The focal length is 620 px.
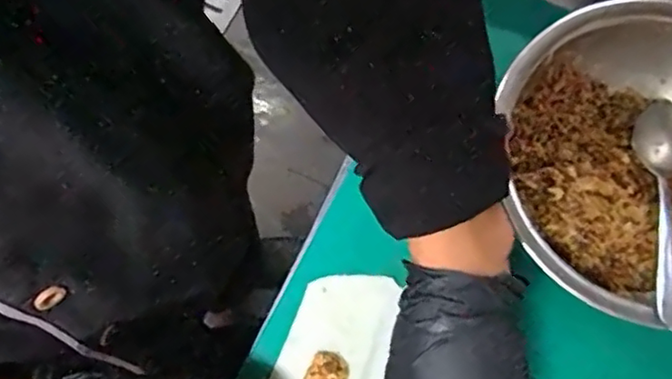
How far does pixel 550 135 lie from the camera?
1.395 ft

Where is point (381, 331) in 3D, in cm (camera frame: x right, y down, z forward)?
(3.1, 9.6, 40.8)

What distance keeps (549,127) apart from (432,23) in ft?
0.462

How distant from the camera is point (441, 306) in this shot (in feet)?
1.003

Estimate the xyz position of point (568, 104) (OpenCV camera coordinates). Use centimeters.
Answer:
(16.4, -5.9, 43.0)

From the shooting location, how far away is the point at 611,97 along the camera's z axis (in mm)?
451

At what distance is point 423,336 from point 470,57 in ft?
0.487

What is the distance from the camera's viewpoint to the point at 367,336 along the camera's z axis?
409mm

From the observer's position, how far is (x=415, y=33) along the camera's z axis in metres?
0.338

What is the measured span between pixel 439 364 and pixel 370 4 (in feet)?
0.635

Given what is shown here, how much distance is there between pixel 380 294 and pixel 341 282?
1.07 inches

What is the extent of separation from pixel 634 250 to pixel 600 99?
0.115 metres

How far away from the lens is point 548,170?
0.420 meters

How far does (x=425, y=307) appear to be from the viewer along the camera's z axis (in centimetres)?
31.0

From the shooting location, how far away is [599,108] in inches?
17.51

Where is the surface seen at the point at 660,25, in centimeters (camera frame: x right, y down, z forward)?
(22.0, -11.0, 41.4)

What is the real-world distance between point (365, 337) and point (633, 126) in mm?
247

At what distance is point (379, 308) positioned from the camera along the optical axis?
0.412 metres
